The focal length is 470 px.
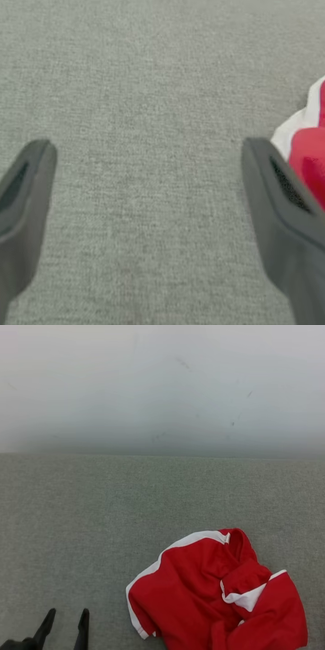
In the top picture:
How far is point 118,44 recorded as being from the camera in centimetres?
26.8

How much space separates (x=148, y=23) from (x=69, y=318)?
0.632 feet

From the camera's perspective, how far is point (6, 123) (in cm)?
20.9

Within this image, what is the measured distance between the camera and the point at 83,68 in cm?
24.5

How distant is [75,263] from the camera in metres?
0.174

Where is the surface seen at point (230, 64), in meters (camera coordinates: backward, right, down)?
(-0.273, 0.041, -0.058)

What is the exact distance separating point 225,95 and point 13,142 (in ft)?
0.372

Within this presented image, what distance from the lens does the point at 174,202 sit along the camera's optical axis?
0.198 meters

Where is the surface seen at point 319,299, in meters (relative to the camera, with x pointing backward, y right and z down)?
(-0.072, 0.022, 0.019)

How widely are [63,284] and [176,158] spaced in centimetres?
7.5

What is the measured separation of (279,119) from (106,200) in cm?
10.4

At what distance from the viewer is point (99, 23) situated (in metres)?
0.282

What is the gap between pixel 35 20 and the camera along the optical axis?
27.3 centimetres

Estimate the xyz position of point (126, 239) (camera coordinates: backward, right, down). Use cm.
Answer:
(-18.3, -1.4, 2.8)

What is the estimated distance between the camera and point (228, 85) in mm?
256

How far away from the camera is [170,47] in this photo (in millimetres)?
275
